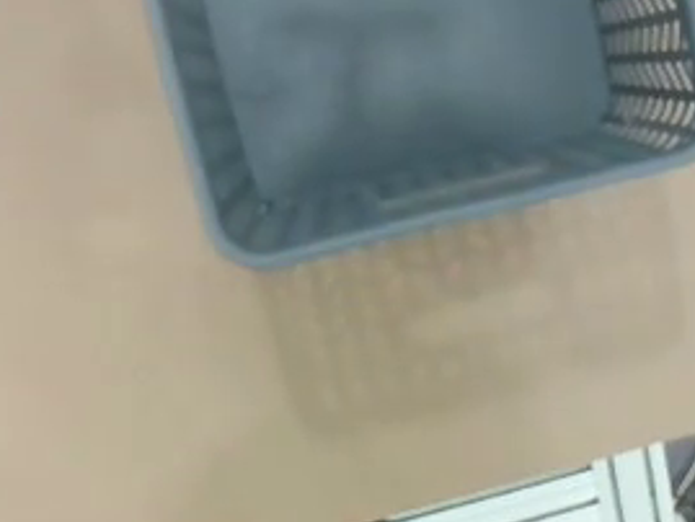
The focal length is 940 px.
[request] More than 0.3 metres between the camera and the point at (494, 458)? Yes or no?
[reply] yes
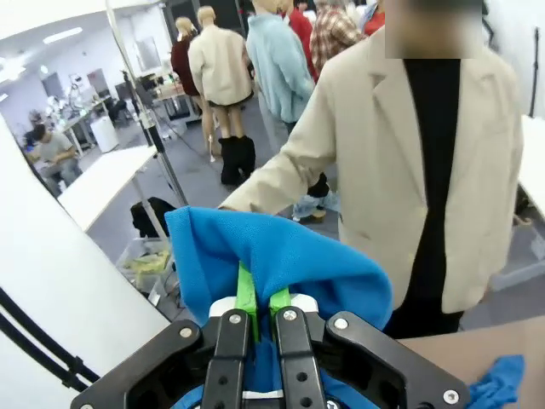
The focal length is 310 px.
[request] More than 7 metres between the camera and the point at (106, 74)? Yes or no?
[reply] no
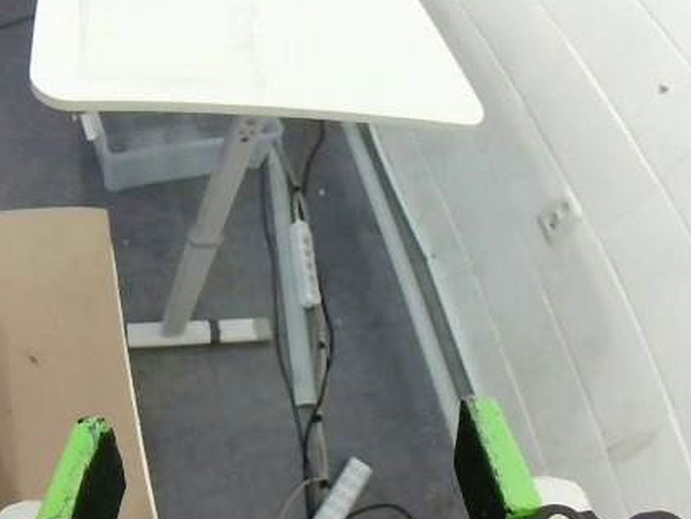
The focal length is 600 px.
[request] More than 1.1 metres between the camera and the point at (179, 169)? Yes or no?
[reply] yes
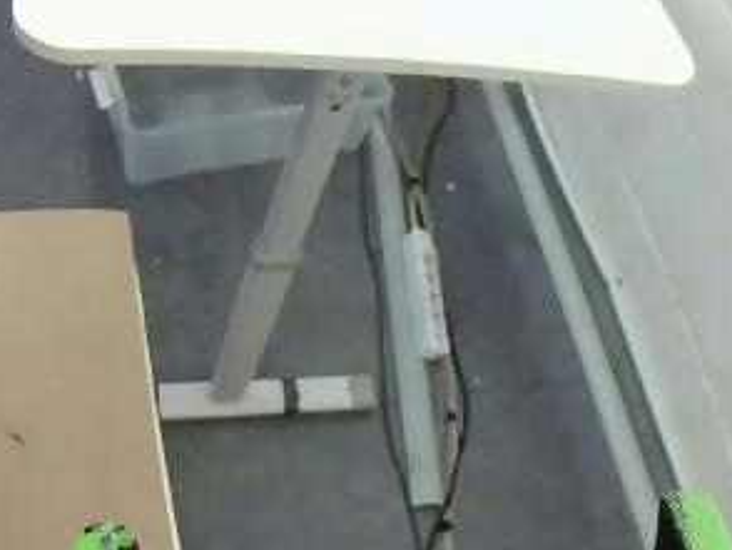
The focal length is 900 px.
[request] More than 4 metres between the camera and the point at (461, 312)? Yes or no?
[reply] no
